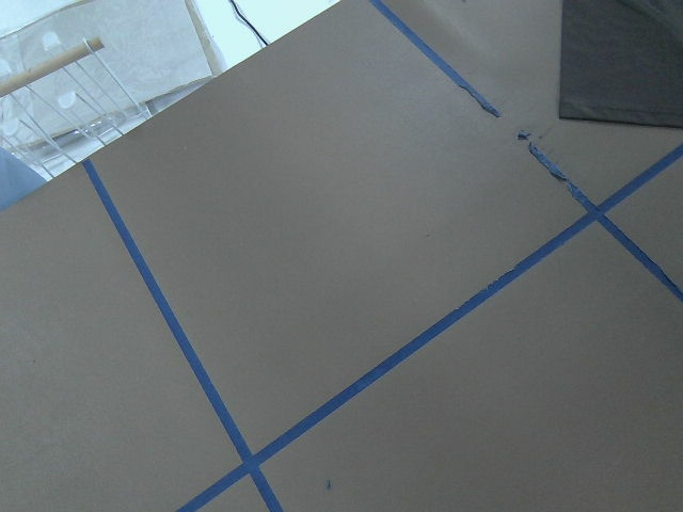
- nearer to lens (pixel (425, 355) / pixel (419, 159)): Pixel (425, 355)
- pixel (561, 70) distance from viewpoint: 54.9 cm
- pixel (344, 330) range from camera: 47.7 cm
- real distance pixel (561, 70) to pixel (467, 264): 25.3 cm
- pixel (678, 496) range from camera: 39.4 cm
